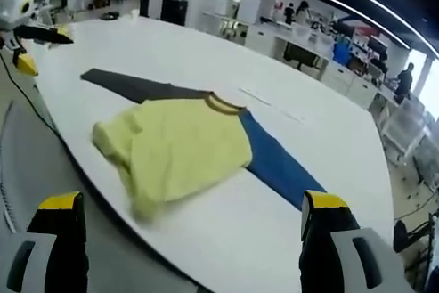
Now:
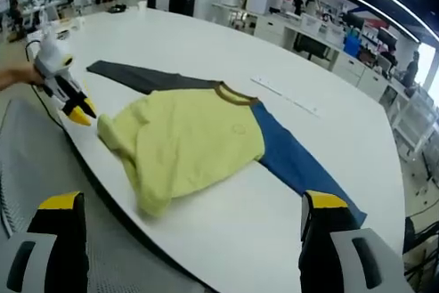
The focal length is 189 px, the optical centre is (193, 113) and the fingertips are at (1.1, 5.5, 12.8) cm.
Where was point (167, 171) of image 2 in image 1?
[160, 176]
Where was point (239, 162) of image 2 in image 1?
[228, 169]
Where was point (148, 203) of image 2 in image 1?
[143, 206]
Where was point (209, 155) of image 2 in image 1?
[200, 162]
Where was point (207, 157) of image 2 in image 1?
[198, 163]
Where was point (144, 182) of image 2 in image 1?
[139, 186]
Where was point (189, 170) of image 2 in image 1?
[181, 176]
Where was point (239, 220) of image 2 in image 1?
[229, 223]
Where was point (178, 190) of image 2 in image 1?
[171, 194]
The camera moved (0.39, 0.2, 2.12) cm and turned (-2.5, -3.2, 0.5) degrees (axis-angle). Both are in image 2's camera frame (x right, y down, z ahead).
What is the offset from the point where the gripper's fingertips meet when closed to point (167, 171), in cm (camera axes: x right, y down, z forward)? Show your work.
Same point in image 1: (160, 176)
Lens distortion: small
Corrected for the turn = (160, 176) rotated by (2.5, 3.2, -0.5) degrees = (172, 167)
Parallax in x = 172 - 167 = 5 px, too small to triangulate
Estimated depth ~ 30.2 cm
Right of the camera ~ -4.4 cm
Down from the camera ~ 9.7 cm
Offset = (right, down, depth) - fingertips = (-4.4, 9.7, 30.2) - (1.1, 5.5, 12.8) = (-5.5, 4.2, 17.4) cm
If I closed now, would that point be between the fingertips? no
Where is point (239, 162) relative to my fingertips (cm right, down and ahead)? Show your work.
Same point in image 1: (228, 169)
Lens distortion: small
Corrected for the turn = (228, 169) rotated by (2.5, 3.2, -0.5) degrees = (239, 160)
Parallax in y = 160 - 162 = -2 px, too small to triangulate
Estimated depth ~ 35.3 cm
Right of the camera ~ 9.1 cm
Down from the camera ~ 9.6 cm
Offset = (right, down, depth) - fingertips = (9.1, 9.6, 35.3) - (1.1, 5.5, 12.8) = (8.0, 4.1, 22.5) cm
If I closed now, would that point be between the fingertips? no
